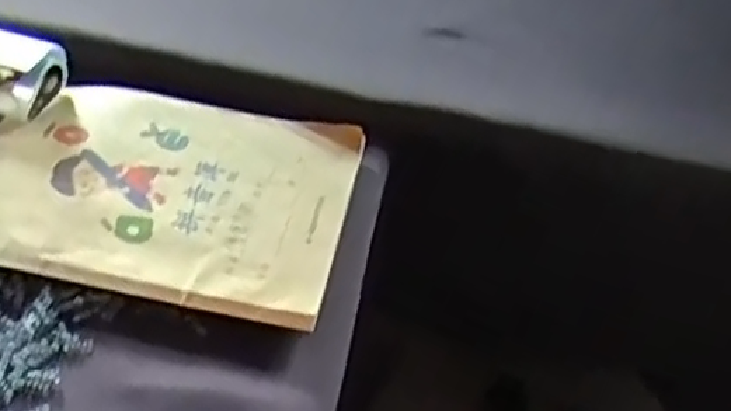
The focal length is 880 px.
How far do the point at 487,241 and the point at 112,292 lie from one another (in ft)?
1.001

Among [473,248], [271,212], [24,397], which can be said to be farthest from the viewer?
[473,248]

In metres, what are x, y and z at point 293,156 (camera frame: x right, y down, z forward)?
(-0.041, -0.028, 0.506)

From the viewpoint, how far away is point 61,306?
16.35 inches

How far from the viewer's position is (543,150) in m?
0.541

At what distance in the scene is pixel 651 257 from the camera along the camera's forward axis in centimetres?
61.3

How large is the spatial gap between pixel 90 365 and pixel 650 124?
678 mm

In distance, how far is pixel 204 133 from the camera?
0.502 m

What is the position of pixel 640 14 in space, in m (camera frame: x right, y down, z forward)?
(0.255, -0.178, 0.820)

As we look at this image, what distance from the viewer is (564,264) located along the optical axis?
25.24 inches

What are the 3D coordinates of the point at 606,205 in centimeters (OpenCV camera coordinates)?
(15.6, 0.0, 57.6)

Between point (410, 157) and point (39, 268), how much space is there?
25.8 cm

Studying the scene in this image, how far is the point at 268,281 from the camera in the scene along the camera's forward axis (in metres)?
0.433

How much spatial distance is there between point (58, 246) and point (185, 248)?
63 mm

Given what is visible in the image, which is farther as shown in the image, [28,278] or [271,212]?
[271,212]

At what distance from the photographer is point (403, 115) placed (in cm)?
54.4

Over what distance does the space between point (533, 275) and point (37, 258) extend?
37.2 cm

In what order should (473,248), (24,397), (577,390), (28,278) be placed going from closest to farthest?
(24,397) < (28,278) < (473,248) < (577,390)

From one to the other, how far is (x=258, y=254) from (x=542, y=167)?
20.5 centimetres

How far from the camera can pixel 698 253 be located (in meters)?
0.602

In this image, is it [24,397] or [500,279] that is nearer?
[24,397]

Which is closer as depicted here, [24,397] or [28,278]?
[24,397]

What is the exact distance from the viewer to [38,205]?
1.467 feet
